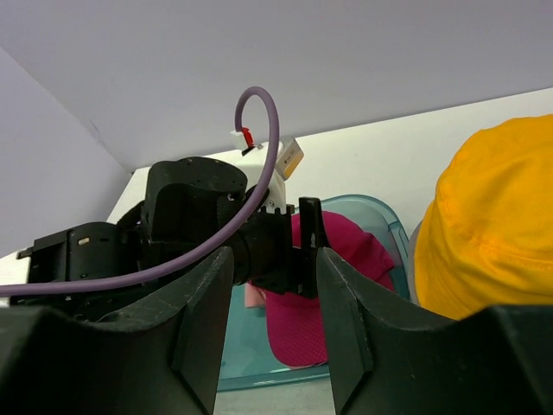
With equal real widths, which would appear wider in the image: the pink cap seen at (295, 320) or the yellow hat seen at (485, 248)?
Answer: The yellow hat
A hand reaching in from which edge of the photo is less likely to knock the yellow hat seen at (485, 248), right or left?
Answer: Left
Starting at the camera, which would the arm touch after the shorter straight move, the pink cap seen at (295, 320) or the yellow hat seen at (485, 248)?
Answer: The yellow hat
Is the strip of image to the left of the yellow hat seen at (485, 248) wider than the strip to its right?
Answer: Yes
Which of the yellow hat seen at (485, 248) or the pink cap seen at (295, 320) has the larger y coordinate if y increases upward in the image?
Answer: The yellow hat
